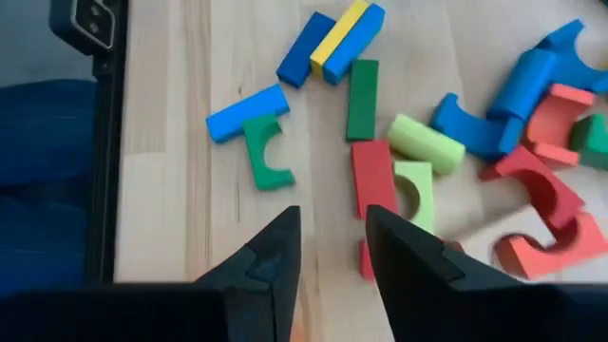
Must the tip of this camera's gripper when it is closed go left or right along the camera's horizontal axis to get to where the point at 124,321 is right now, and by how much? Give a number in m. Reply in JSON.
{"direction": "left", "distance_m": 0.031}

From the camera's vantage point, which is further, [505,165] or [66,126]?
[66,126]

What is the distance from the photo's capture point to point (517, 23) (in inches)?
11.14

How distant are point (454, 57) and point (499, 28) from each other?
50mm

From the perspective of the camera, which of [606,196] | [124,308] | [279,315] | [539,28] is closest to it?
[124,308]

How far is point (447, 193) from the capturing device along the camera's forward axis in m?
0.261

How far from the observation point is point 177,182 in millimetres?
288

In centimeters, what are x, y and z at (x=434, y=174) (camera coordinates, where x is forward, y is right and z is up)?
(26.5, 11.4, -0.3)

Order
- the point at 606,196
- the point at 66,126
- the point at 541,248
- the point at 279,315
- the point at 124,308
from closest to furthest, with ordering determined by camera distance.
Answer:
the point at 124,308 → the point at 279,315 → the point at 541,248 → the point at 606,196 → the point at 66,126

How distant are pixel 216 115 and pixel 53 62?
1.267 metres

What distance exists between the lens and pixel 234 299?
0.039 metres

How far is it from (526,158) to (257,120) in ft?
0.701

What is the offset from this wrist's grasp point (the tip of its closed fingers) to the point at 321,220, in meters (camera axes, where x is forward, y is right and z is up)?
(0.158, 0.006, -0.025)

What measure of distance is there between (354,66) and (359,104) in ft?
0.122

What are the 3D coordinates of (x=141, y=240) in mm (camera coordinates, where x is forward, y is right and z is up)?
(281, -148, -65)

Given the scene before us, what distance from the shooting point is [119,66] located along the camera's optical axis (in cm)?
31.5

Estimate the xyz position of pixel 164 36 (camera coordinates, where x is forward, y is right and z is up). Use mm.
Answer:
(320, -144, 140)

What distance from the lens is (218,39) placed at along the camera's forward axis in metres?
0.312

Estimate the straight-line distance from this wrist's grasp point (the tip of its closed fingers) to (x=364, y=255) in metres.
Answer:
0.136

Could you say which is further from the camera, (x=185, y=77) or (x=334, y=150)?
(x=185, y=77)

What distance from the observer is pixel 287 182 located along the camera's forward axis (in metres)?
0.263

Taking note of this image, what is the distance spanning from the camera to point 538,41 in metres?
0.277

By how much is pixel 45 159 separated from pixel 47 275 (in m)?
0.231

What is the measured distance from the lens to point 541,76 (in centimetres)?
24.4

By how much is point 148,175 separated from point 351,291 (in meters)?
0.213

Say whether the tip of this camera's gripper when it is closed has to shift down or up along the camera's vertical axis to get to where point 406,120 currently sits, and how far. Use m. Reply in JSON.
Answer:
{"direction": "up", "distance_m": 0.059}

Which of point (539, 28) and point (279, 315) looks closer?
point (279, 315)
